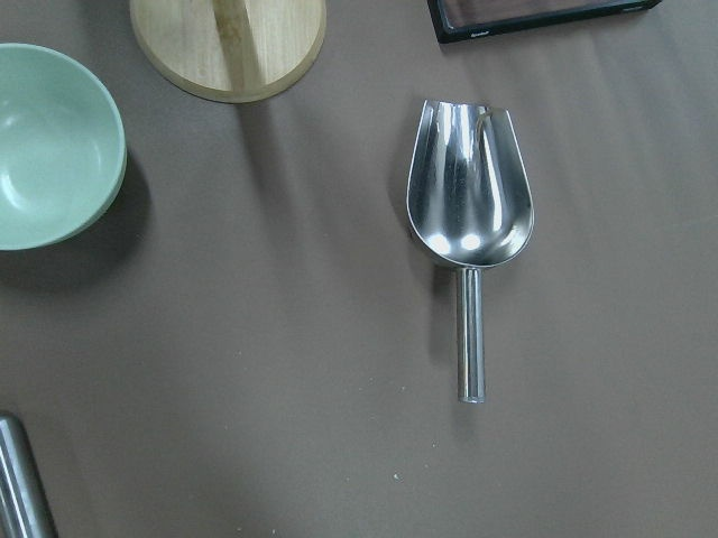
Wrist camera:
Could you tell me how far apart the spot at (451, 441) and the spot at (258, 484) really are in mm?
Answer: Around 149 millimetres.
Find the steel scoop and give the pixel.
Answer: (471, 191)
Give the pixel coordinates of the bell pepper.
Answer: I'd need a view that shows the bell pepper, and this one doesn't.
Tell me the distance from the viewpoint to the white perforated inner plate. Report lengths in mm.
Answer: I can't see the white perforated inner plate here.
